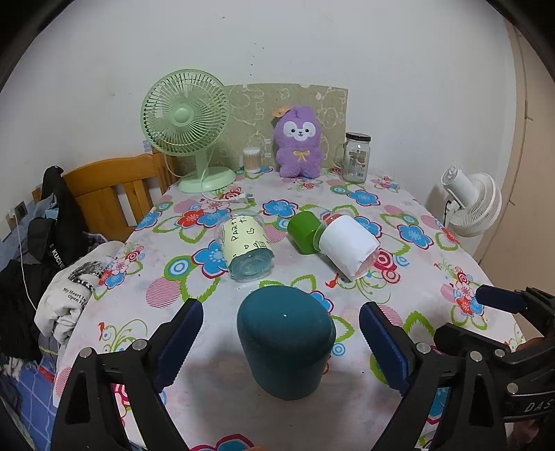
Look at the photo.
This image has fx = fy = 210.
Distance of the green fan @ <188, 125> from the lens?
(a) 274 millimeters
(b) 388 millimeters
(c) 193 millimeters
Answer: b
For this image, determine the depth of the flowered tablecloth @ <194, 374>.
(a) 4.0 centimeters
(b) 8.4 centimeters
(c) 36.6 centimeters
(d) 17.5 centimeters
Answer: d
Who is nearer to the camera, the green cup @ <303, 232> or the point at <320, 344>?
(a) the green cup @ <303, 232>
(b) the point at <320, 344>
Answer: b
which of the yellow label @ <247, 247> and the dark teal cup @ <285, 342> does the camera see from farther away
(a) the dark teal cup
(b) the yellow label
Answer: b
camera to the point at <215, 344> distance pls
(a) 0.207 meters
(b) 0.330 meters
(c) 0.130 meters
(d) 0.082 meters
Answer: a
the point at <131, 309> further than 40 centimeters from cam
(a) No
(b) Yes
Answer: a
